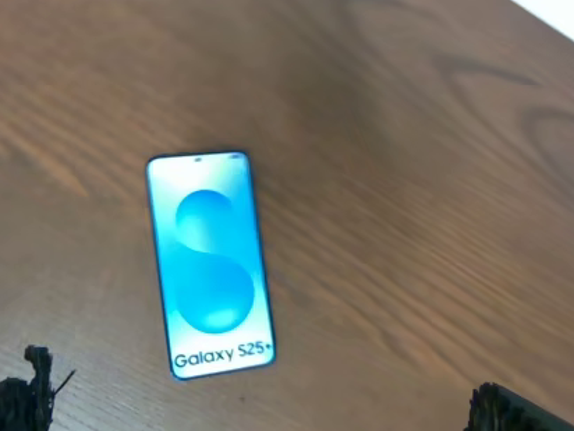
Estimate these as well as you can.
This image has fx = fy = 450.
- The phone — real length? Tell me briefly.
- Approximately 154 mm.
- The phone — how wide is it in reality? Tell me briefly.
- 73 mm wide.
- What's the z-distance of the phone from the camera? Tell me briefly.
- Around 320 mm.
